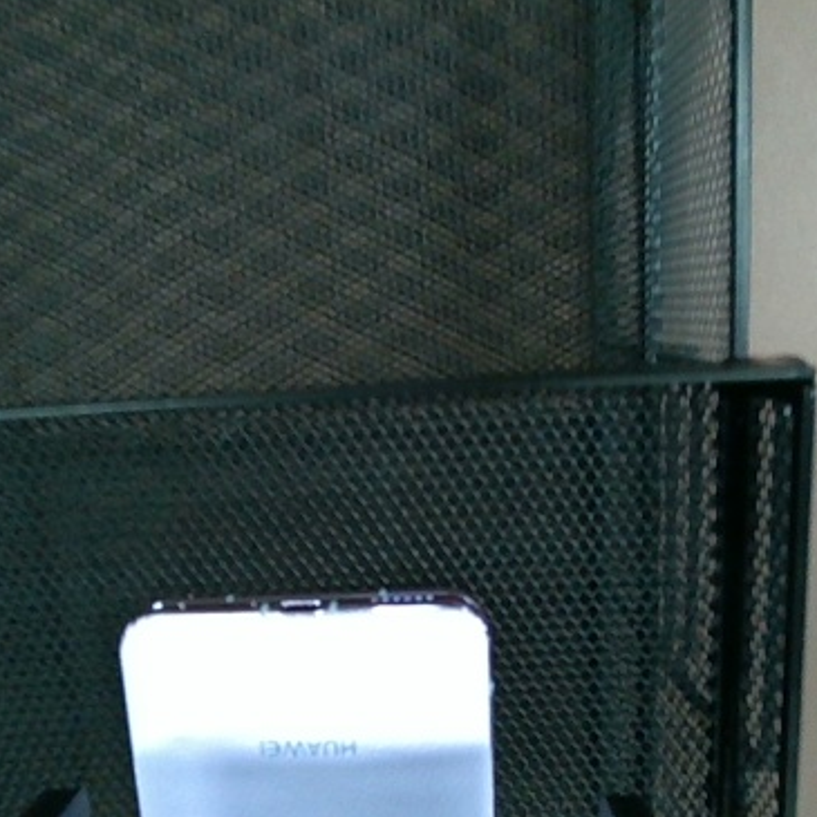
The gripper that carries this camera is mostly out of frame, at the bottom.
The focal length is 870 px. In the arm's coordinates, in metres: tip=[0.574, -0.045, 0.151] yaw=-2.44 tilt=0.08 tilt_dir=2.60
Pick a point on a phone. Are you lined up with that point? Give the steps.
Phone: pixel (310, 791)
Where the gripper would land: (353, 776)
Offset right in the image ≈ -0.009 m
Offset up in the image ≈ -0.003 m
Image right, in the arm's axes = (cos(yaw), sin(yaw)) = (cos(-2.44), sin(-2.44)) = (-0.764, -0.645)
Image up, in the arm's axes = (-sin(yaw), cos(yaw)) = (0.645, -0.764)
Move = offset right · image right + offset up · image up = -0.009 · (-0.764, -0.645) + (-0.003) · (0.645, -0.764) = (0.005, 0.008) m
Target = tip + move = (0.574, -0.045) + (0.005, 0.008) = (0.579, -0.037) m
Distance to move = √(0.005² + 0.008²) = 0.009 m
Lined up (within 0.02 m)? 0.009 < 0.02, so yes
